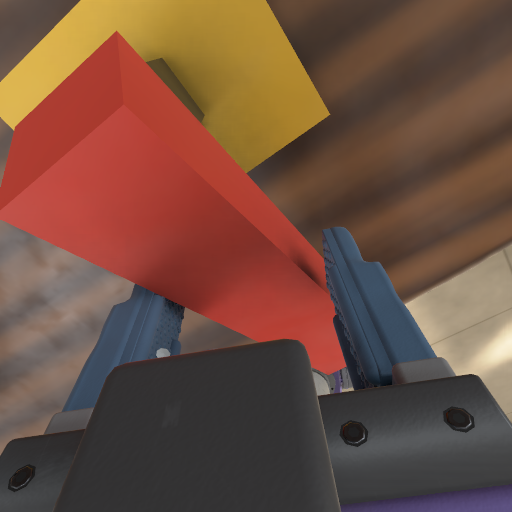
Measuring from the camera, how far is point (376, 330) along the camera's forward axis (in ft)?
0.32

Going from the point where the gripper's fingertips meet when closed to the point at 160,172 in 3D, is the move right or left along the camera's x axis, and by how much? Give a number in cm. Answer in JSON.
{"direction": "left", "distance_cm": 2.1}

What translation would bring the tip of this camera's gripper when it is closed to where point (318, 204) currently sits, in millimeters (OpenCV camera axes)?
(47, -42, 99)

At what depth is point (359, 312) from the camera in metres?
0.10

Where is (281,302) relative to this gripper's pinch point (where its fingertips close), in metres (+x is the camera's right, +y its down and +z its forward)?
(0.014, 0.014, 0.002)

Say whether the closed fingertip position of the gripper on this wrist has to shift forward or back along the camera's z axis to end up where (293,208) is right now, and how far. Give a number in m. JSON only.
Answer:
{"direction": "forward", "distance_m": 0.100}

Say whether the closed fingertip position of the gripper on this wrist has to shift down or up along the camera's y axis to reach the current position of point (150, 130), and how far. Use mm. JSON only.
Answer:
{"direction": "up", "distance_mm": 35}

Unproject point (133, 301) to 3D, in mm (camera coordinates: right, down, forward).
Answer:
(-42, 16, 127)

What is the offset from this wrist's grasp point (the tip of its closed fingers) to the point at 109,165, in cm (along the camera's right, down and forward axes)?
(-3.2, -2.8, -7.1)

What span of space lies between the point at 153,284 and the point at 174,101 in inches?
2.36

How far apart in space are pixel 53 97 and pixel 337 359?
0.21 metres

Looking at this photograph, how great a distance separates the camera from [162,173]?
0.09 meters

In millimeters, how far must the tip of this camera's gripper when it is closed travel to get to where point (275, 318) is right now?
29

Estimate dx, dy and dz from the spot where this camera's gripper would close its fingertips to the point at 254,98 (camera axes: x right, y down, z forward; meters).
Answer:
(0.002, -0.081, 0.016)

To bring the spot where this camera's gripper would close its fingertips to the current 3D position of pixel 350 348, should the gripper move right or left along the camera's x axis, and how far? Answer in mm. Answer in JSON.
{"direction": "right", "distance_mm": 34}

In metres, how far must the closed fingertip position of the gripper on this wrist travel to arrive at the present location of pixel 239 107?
0.08

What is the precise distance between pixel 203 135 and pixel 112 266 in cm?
5.2

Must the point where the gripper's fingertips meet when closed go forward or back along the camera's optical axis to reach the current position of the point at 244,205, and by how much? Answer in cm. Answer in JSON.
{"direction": "back", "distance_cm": 3.8}

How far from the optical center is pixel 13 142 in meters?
0.11

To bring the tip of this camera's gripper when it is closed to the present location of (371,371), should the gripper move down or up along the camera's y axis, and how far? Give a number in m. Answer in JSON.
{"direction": "down", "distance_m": 0.021}
